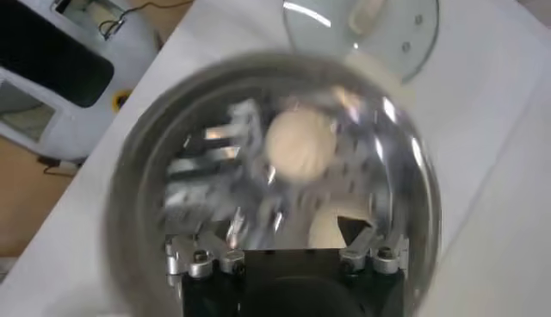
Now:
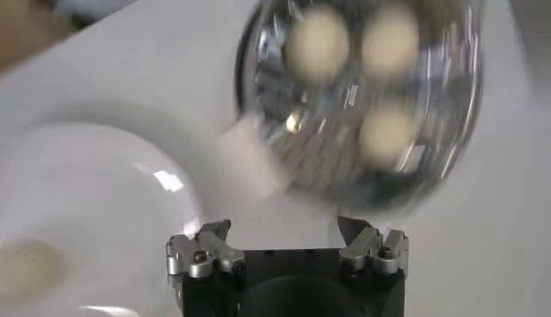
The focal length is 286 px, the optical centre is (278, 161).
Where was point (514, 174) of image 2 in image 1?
out of view
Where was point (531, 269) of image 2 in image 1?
out of view
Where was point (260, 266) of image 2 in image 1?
on the gripper
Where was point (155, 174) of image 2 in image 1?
out of view
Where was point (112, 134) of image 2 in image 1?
out of view
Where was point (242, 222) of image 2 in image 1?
out of view
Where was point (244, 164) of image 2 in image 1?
hidden
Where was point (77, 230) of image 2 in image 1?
out of view
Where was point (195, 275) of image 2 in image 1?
on the gripper
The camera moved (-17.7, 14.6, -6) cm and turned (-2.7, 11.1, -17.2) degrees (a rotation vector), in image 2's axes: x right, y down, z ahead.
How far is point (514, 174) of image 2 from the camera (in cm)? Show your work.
Same point in image 1: out of view, so can't triangulate
Depth ≈ 52.1 cm
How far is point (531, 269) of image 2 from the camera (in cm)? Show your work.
Same point in image 1: out of view, so can't triangulate
Depth ≈ 45.3 cm
